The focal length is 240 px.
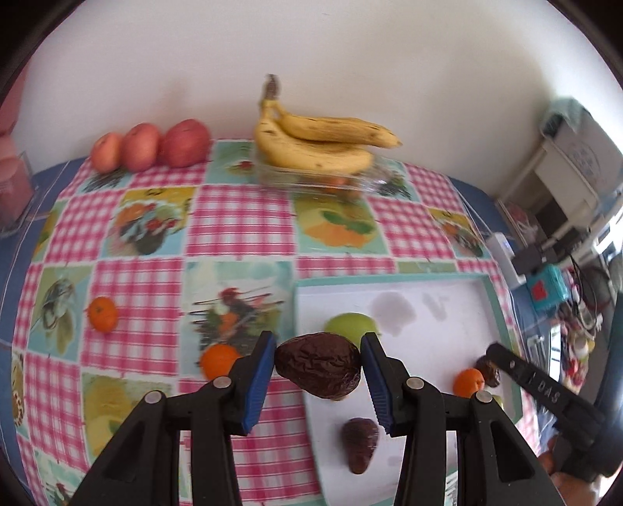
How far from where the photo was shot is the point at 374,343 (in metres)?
0.105

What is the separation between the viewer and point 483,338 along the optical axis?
0.271m

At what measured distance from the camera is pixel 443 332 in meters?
0.260

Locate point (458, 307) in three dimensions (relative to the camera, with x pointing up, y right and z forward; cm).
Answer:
(-4.6, 19.6, 28.5)

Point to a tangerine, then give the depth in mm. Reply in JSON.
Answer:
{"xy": [468, 382], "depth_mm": 205}

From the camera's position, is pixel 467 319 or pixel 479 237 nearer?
pixel 467 319

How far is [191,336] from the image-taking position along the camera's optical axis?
198mm

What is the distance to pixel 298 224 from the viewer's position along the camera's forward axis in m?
0.282

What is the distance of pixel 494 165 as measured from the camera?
458 millimetres

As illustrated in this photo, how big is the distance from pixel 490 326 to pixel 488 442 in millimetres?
320

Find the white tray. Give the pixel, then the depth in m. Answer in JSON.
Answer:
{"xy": [428, 288], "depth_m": 0.285}

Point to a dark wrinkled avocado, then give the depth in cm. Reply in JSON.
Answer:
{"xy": [317, 370], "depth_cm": 10.7}

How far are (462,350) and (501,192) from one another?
0.579 meters

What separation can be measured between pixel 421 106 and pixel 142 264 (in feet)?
1.682

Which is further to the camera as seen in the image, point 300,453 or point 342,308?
point 342,308

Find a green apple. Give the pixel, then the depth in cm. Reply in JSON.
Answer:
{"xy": [351, 325], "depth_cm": 20.1}

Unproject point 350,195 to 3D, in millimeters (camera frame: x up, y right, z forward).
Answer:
(110, 49, 321)

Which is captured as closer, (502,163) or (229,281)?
(229,281)

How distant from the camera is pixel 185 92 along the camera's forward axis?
10.25 inches

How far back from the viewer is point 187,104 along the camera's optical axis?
0.280 m

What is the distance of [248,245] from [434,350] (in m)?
0.244
